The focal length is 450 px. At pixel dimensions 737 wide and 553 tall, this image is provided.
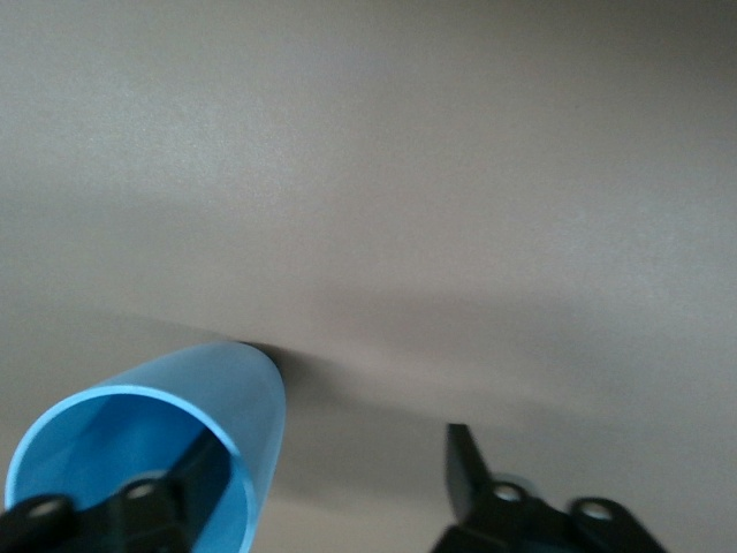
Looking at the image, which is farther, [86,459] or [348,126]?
[348,126]

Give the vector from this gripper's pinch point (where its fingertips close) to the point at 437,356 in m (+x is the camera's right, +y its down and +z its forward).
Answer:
(0.046, -0.018, 0.075)

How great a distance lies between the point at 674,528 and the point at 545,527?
21.2 centimetres

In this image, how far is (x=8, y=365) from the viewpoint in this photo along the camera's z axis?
240 millimetres

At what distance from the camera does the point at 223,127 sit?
0.227m

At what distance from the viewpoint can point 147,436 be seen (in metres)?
0.195

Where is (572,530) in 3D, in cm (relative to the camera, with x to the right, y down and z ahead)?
(4.5, 5.6, 9.9)

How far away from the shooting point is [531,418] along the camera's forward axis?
0.796ft

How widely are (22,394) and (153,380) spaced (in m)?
0.161

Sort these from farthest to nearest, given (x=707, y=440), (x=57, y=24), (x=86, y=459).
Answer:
(x=707, y=440) > (x=57, y=24) > (x=86, y=459)

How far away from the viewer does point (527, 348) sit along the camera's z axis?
0.783 feet

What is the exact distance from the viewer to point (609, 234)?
23.2 cm

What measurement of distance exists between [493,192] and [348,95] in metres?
0.089

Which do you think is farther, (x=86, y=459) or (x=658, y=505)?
(x=658, y=505)

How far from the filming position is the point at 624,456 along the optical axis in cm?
24.5

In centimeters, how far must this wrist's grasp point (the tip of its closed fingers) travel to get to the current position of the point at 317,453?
9.1

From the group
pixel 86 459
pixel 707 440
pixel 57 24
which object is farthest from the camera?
pixel 707 440

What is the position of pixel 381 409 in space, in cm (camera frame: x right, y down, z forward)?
(0.6, 7.1, 24.2)

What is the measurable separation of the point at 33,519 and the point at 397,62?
0.223 metres

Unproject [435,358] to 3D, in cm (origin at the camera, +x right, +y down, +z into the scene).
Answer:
(3.5, 4.3, 23.9)

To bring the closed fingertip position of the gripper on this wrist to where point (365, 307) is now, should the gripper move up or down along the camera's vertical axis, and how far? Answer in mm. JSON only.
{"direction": "up", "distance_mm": 45}

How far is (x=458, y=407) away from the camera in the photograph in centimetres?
24.2

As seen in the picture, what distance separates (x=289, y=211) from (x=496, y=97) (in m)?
0.121

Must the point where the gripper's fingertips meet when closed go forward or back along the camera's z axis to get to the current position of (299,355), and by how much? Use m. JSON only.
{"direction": "forward", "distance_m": 0.075}

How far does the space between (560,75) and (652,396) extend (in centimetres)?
17.8

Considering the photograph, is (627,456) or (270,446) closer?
(270,446)

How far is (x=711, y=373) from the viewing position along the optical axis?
0.786 feet
